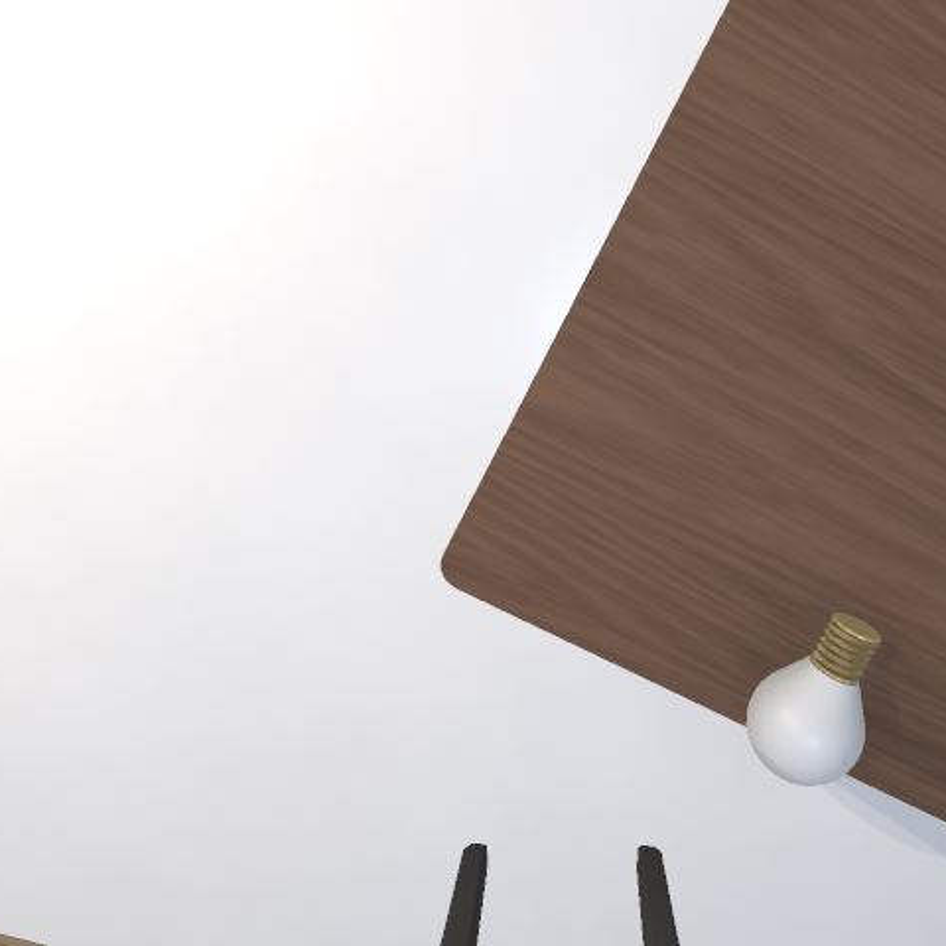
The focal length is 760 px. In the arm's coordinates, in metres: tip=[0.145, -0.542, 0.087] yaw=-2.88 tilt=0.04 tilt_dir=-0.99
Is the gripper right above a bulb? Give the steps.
Bulb: at (814, 708)
Spot straight below the gripper: (572, 594)
Offset right in the image ~ 0.077 m
Offset up in the image ~ -0.022 m
Image right, in the arm's axes = (cos(yaw), sin(yaw)) = (cos(-2.88), sin(-2.88)) = (-0.966, -0.259)
Image up, in the arm's axes = (-sin(yaw), cos(yaw)) = (0.259, -0.966)
Move = offset right * image right + offset up * image up = 0.077 * (-0.966, -0.259) + (-0.022) * (0.259, -0.966) = (-0.080, 0.001) m
Target = tip + move = (0.145, -0.542) + (-0.080, 0.001) = (0.065, -0.541) m
Length of the move = sqrt((-0.080)**2 + 0.001**2) = 0.080 m
Lined up (within 0.02 m)? 0.080 >= 0.02, so no
